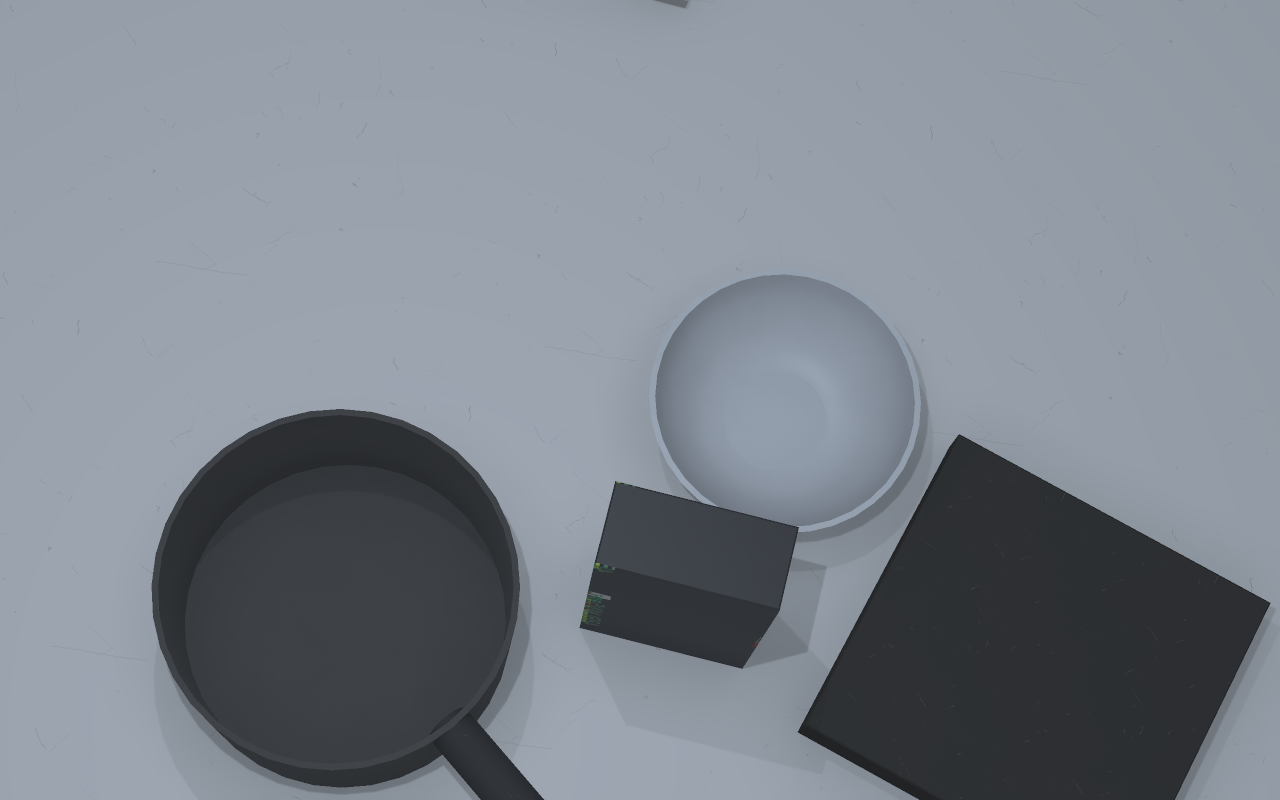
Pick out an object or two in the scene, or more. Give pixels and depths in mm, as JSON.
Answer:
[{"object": "pot", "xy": [342, 602], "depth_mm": 1295}, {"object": "box", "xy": [687, 575], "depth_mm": 1144}]

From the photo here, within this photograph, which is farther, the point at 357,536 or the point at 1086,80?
the point at 1086,80

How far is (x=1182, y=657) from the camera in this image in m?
1.287

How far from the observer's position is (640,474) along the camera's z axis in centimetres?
132.5

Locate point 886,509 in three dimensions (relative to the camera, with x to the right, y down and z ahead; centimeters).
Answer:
(12.6, 5.6, 132.9)

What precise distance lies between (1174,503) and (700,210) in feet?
0.946

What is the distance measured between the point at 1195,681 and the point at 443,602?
37.5 cm

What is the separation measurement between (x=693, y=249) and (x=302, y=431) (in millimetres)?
240

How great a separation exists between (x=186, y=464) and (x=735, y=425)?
0.279m

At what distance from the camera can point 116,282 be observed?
1.334 m

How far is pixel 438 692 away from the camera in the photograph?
4.221 feet

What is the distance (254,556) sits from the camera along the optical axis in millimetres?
1298

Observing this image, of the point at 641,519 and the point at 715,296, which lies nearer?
the point at 641,519

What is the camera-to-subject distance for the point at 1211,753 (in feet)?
4.287

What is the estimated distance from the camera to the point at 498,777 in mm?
1182

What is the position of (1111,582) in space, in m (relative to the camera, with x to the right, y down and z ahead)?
(0.235, 0.091, 1.295)

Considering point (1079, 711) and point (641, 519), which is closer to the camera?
point (641, 519)

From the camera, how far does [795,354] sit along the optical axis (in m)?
1.341
